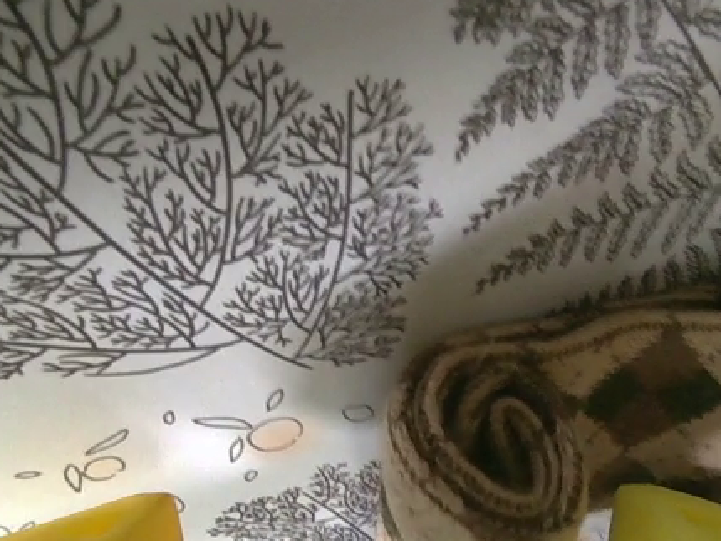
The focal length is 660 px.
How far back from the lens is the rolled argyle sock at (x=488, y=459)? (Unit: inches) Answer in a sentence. In this image, the depth of the rolled argyle sock at (x=488, y=459) is roughly 3.6 inches.
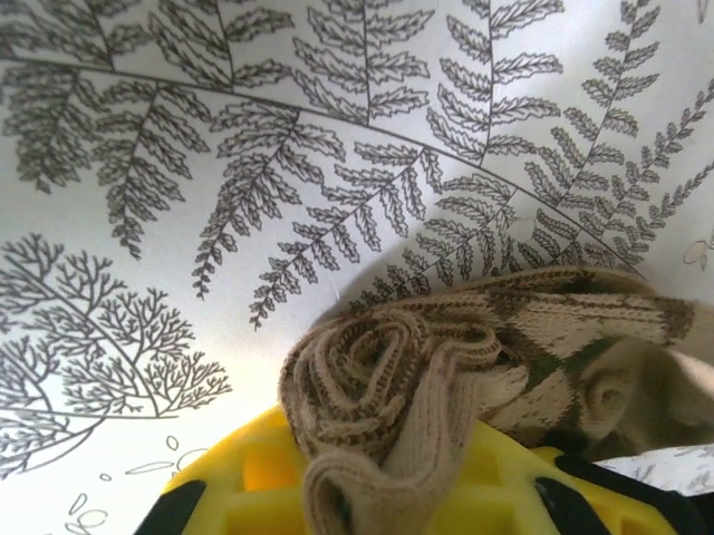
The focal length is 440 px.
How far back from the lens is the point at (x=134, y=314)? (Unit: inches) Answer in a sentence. In this image, the depth of the point at (x=134, y=314) is roughly 2.9 inches.
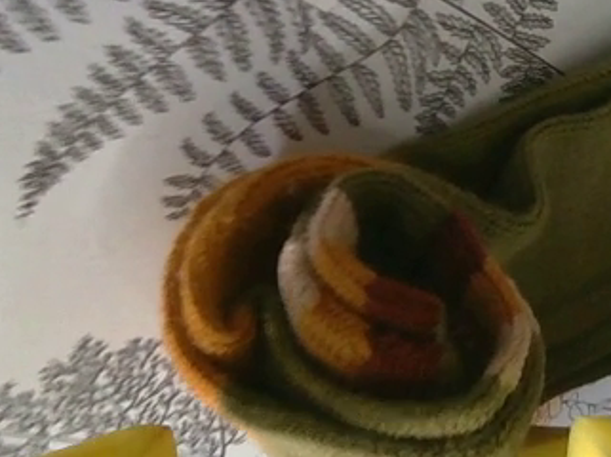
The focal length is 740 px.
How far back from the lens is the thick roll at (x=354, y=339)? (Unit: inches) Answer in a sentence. In this image, the depth of the thick roll at (x=354, y=339) is roughly 3.7 inches.
